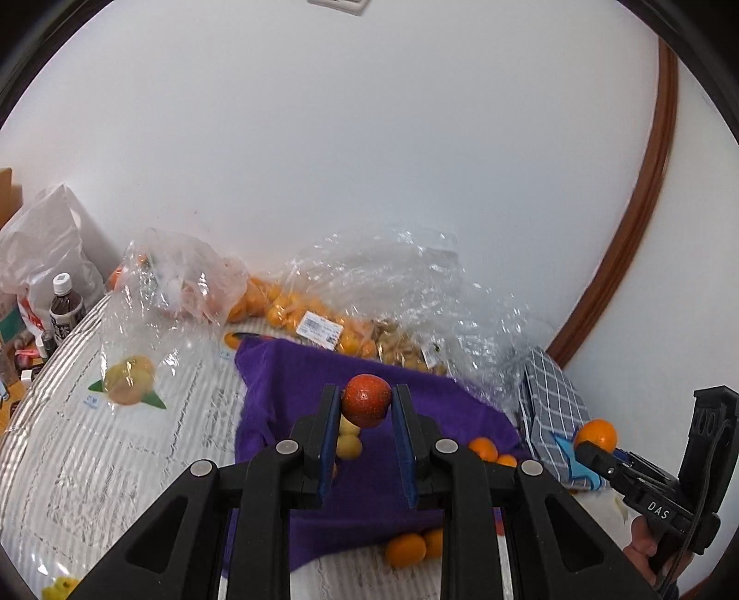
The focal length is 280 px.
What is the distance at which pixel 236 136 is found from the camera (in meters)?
0.320

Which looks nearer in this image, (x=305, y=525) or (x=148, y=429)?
(x=305, y=525)

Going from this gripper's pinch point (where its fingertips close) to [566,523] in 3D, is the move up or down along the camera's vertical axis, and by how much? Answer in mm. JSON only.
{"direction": "down", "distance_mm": 17}

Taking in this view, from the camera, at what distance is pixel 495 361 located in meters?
0.425

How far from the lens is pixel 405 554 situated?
16.2 centimetres

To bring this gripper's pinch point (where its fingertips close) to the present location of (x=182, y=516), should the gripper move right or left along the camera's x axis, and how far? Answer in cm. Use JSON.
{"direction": "left", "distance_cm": 4.7}

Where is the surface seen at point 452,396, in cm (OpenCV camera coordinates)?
(12.7, 11.2, 39.0)

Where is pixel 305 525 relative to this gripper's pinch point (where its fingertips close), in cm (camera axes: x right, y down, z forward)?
(-3.9, 10.2, 1.9)

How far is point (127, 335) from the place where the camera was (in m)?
0.212

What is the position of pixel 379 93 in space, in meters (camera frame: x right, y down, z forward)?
(0.021, -0.329, 0.318)

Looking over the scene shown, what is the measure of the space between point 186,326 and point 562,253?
0.710 meters

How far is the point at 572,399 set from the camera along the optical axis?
0.479 metres

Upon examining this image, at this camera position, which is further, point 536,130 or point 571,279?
point 571,279

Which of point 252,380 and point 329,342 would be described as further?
point 329,342

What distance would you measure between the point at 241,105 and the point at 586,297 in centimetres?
85.6

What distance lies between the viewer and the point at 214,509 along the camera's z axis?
0.057 m

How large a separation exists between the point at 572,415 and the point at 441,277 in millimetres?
397

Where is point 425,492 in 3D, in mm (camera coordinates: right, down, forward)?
(16, 47, 66)

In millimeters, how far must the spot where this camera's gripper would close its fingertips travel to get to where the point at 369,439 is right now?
181

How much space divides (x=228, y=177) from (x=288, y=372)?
300 millimetres

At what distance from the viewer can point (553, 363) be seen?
0.530 metres

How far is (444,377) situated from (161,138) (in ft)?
1.874

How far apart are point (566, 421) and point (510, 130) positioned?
1.802 feet

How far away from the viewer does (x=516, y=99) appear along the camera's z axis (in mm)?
328

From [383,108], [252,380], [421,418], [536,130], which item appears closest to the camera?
[421,418]

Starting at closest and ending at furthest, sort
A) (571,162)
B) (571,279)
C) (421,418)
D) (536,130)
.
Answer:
(421,418) < (536,130) < (571,162) < (571,279)

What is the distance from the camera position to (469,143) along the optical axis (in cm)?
37.6
